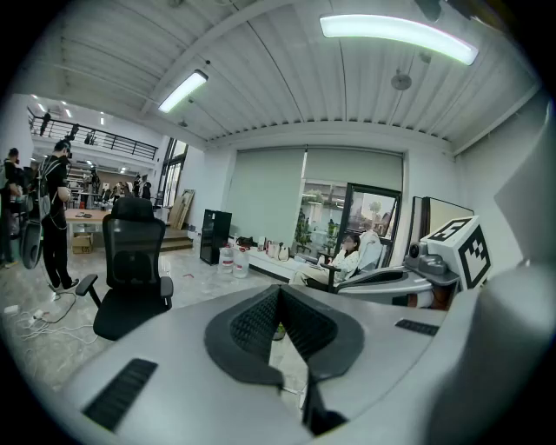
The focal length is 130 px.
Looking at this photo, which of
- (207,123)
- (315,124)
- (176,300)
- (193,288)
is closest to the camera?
(176,300)

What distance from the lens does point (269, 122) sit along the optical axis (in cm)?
219.6

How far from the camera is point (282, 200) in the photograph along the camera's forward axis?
254.3 cm

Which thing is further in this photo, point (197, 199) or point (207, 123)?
point (197, 199)

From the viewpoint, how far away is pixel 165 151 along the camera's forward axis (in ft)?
15.79

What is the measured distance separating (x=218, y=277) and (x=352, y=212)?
2526 mm

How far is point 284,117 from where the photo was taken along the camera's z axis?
6.538 ft

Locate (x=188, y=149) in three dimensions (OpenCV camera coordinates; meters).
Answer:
(-3.056, -2.457, 3.682)

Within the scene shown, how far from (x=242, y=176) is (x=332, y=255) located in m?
2.56

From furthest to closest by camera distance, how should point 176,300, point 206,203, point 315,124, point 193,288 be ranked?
1. point 206,203
2. point 315,124
3. point 193,288
4. point 176,300

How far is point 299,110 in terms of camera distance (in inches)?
68.59

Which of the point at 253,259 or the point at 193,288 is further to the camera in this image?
the point at 253,259

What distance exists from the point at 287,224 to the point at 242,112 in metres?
2.27

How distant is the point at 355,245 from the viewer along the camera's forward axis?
153.9 cm

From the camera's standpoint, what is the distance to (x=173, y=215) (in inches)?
132.97

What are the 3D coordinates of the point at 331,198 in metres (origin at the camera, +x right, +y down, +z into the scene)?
(0.954, -0.403, 2.220)

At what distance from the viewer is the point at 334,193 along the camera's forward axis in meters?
2.19

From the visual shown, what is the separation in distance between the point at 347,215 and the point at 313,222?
0.63 metres

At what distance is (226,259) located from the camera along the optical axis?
7.079 feet

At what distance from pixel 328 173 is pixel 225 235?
2320 millimetres

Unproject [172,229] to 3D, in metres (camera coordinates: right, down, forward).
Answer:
(-2.933, 0.244, 3.078)

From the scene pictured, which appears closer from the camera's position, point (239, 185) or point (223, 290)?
point (223, 290)

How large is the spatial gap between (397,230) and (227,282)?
2887 millimetres
